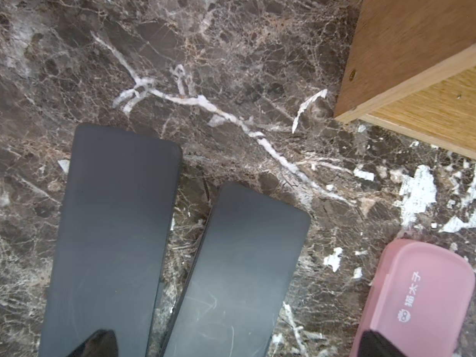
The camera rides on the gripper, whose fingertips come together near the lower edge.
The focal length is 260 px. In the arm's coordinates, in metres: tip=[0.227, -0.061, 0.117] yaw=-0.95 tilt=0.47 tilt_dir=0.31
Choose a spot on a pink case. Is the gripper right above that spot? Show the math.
Pink case: at (420, 294)
Going straight down, the gripper lands at: (219, 275)
Offset right in the picture ~ 0.156 m
Offset up in the picture ~ -0.021 m
Picture right, in the arm's axes = (cos(yaw), sin(yaw)) = (cos(-0.95), sin(-0.95)) = (0.582, -0.813)
Picture up, in the arm's axes = (-sin(yaw), cos(yaw)) = (0.813, 0.582)
Move = offset right * picture right + offset up * picture up = 0.156 * (0.582, -0.813) + (-0.021) * (0.813, 0.582) = (0.074, -0.139) m
Goal = tip + move = (0.227, -0.061) + (0.074, -0.139) = (0.301, -0.200) m
Length of the move = sqrt(0.074**2 + (-0.139)**2) = 0.157 m
Lined up (within 0.02 m)? 0.157 >= 0.02, so no
